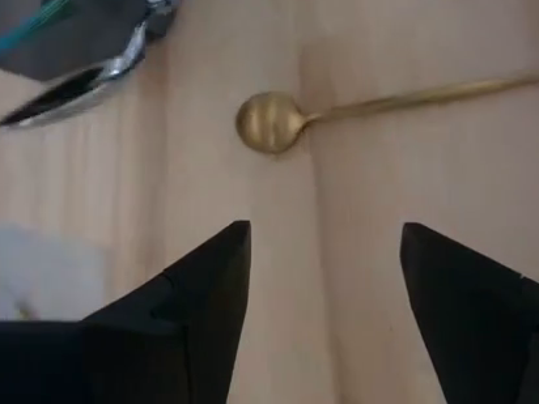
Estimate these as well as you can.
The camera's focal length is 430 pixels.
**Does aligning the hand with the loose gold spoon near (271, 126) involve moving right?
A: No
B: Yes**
A

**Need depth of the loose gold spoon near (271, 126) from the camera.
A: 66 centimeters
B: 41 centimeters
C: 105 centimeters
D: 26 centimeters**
D

